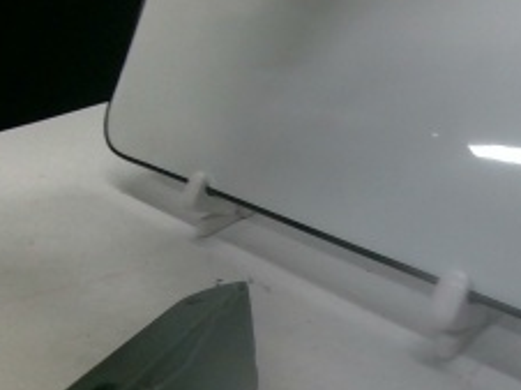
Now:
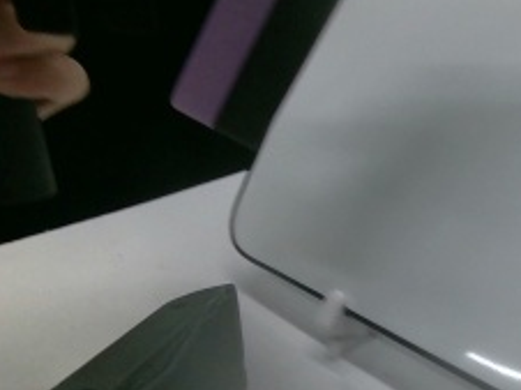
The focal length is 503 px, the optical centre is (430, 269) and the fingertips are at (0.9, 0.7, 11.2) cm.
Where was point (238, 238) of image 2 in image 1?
[112, 140]
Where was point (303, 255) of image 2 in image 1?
[177, 147]
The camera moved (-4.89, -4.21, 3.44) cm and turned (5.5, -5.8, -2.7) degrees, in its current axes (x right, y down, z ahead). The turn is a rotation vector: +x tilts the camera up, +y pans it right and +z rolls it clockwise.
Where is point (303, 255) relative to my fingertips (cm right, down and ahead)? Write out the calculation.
In image 1: (177, 147)
Lens distortion: small
Without the rotation = (177, 147) rotated by (-5.5, 5.8, 2.7) degrees = (246, 191)
Parallax in y = 191 - 255 = -64 px
Pixels from centre = 191 - 269 = -78 px
Depth = (focal length * move down - pixels from centre * move ahead) / parallax = (503 * (-4.21) - (-78) * 3.44) / (-64) = (-2117.63 - (-268.32)) / (-64) = -1849.31 / (-64) = 28.9 cm
Right of the camera = (x - centre x) * depth / focal length = (303 - 430) * 28.9 / 503 = -7.3 cm
Down from the camera = (y - centre y) * depth / focal length = (255 - 269) * 28.9 / 503 = -0.8 cm
Offset = (right, down, depth) - fingertips = (-7.3, -0.8, 28.9) - (0.9, 0.7, 11.2) = (-8.2, -1.5, 17.7) cm
Between the fingers? no
